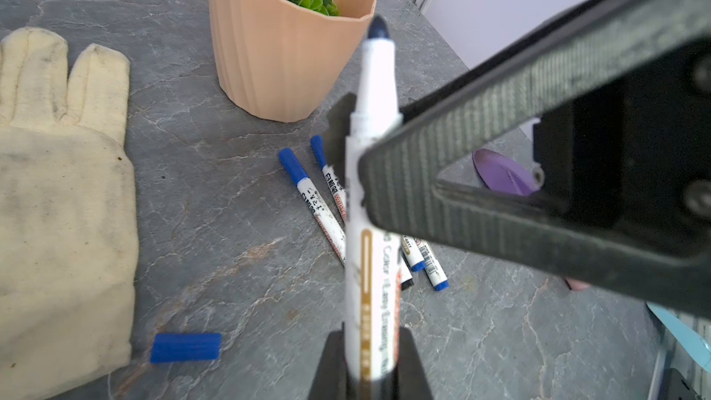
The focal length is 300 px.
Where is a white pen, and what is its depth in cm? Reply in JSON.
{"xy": [373, 259], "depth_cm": 6.4}
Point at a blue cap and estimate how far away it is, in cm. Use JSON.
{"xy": [290, 161], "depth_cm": 27.3}
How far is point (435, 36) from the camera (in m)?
0.630
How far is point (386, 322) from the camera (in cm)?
6.7
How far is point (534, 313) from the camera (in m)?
0.317
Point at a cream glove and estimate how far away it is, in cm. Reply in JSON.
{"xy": [33, 244], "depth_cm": 16.8}
